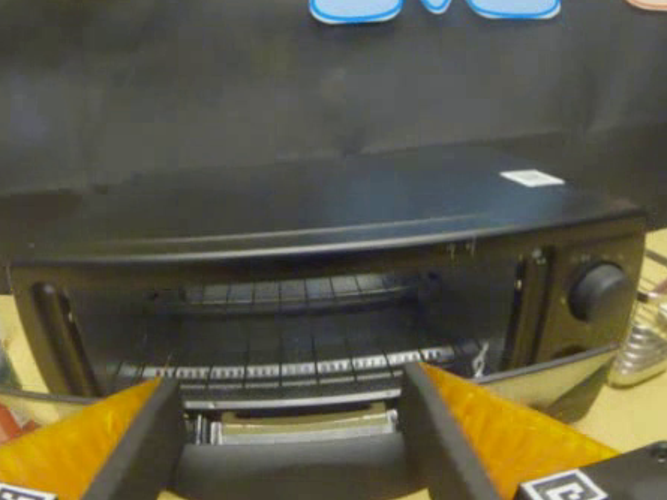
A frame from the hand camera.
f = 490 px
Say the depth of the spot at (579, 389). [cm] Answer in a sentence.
Along the camera's viewing axis, the spot at (579, 389) is 27.0 centimeters out.
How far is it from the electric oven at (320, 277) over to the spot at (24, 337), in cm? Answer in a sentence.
The actual distance between the electric oven at (320, 277) and the spot at (24, 337) is close to 44.8 centimeters.
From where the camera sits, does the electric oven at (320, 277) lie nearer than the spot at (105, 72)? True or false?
True
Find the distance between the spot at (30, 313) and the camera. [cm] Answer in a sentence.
The spot at (30, 313) appears at a camera distance of 22.7 centimeters.
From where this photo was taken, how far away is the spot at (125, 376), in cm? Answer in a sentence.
Measured from the camera, the spot at (125, 376) is 32.4 centimeters away.
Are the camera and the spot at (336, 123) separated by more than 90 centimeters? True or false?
False
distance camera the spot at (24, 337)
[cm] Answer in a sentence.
The estimated depth of the spot at (24, 337) from the camera is 48.0 centimeters.
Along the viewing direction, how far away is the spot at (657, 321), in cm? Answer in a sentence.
The spot at (657, 321) has a depth from the camera of 33.0 centimeters.
